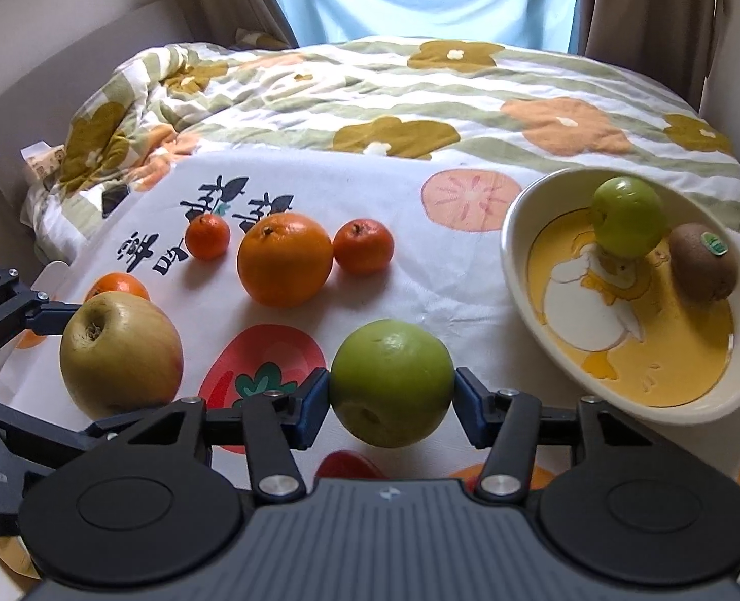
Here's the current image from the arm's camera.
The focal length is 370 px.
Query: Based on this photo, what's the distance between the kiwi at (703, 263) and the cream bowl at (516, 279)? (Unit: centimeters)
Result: 13.7 centimeters
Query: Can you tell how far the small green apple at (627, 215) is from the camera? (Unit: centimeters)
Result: 19.4 centimeters
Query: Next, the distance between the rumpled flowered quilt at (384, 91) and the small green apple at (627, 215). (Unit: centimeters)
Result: 82.3 centimeters
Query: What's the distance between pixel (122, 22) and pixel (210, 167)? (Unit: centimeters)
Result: 133.2 centimeters
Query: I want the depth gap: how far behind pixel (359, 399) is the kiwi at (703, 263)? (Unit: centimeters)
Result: 4.8 centimeters
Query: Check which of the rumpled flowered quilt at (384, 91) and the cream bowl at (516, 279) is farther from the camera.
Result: the rumpled flowered quilt
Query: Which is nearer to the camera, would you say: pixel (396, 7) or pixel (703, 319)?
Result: pixel (703, 319)
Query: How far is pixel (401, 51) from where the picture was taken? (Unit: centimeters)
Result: 99.5 centimeters
